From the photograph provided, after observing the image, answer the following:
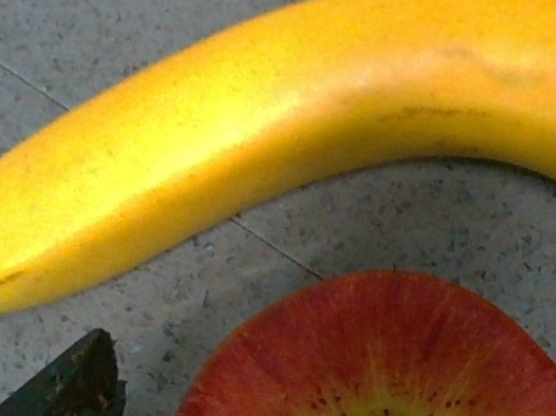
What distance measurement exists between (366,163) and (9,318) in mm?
103

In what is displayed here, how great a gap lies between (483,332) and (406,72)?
6.3cm

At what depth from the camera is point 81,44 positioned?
0.222 m

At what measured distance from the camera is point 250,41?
0.508 feet

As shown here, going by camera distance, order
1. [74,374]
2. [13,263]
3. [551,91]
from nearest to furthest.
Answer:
[74,374] → [551,91] → [13,263]

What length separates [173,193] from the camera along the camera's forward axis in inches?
6.12

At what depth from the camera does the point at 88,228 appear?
0.158 metres

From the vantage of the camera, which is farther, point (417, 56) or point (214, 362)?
point (417, 56)

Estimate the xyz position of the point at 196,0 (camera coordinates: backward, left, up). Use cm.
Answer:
(-21.7, 2.5, 6.4)

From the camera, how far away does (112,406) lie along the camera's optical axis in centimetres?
9.3

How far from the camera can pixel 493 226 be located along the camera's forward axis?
6.46 inches

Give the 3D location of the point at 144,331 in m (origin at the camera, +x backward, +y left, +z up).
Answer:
(-0.177, 0.033, -0.031)

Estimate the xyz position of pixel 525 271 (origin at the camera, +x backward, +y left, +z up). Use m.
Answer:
(-0.158, -0.057, -0.015)

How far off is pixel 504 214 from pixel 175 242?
80 mm

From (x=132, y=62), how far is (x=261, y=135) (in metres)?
0.080

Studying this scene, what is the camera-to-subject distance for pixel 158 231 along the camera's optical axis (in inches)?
6.44

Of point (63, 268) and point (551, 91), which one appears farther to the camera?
point (63, 268)

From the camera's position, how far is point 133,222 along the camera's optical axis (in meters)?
0.159

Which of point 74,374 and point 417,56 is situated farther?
point 417,56

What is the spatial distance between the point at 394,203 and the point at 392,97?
0.120ft

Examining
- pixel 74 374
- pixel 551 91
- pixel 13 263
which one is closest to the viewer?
pixel 74 374

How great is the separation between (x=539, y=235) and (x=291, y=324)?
8.3cm

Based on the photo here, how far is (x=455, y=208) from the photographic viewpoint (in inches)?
6.62
